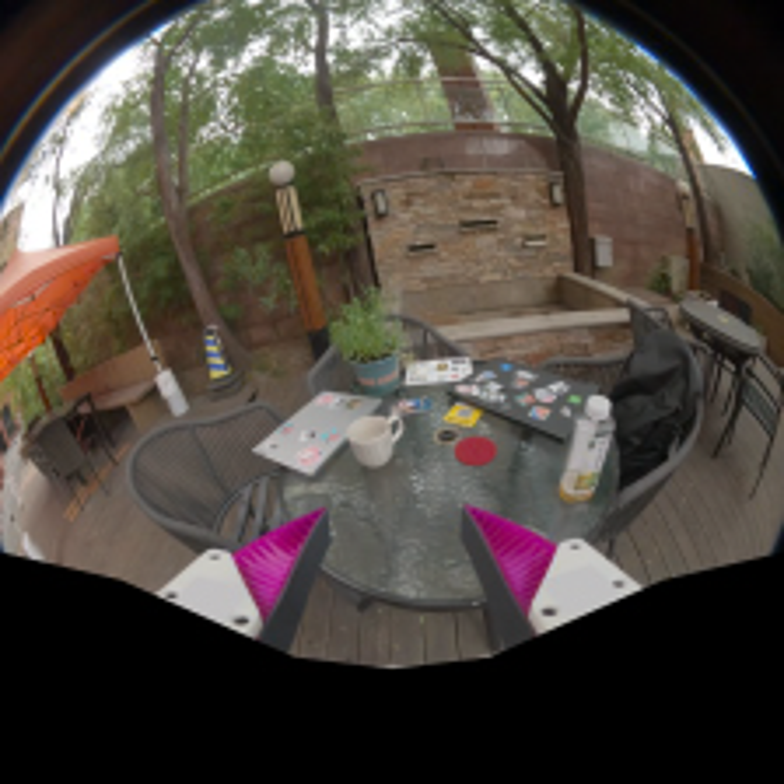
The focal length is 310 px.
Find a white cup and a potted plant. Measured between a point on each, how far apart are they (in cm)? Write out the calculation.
White cup: at (372, 446), depth ≈ 58.8 cm
Potted plant: at (362, 334), depth ≈ 81.3 cm
Offset across the image ≈ 26.4 cm
Depth offset = 81.3 − 58.8 = 22.5 cm
Straight-line distance = √(offset across the image² + depth offset²) = √(26.4² + 22.5²) = 34.7 cm
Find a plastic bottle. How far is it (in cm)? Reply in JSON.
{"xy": [593, 435], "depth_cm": 38.7}
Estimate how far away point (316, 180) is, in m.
2.387
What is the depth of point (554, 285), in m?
3.429
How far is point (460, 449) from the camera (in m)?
0.634
